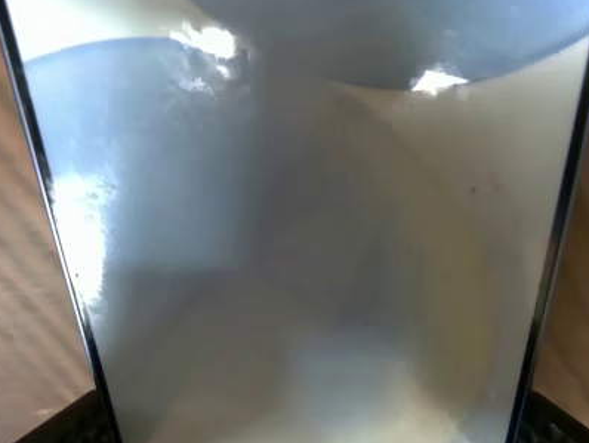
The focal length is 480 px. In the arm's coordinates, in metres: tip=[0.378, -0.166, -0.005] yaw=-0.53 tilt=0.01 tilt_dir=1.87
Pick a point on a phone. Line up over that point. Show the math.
Phone: at (305, 138)
Where the gripper would land: (293, 419)
Offset right in the image ≈ 0.002 m
Offset up in the image ≈ 0.056 m
Image right, in the arm's axes = (cos(yaw), sin(yaw)) = (cos(-0.53), sin(-0.53)) = (0.863, -0.506)
Image up, in the arm's axes = (-sin(yaw), cos(yaw)) = (0.506, 0.863)
Move = offset right × image right + offset up × image up = 0.002 × (0.863, -0.506) + 0.056 × (0.506, 0.863) = (0.030, 0.047) m
New position = tip + move = (0.378, -0.166) + (0.030, 0.047) = (0.408, -0.119) m
Distance to move = √(0.030² + 0.047²) = 0.056 m
Already lined up (within 0.02 m)? 0.056 ≥ 0.02, so no
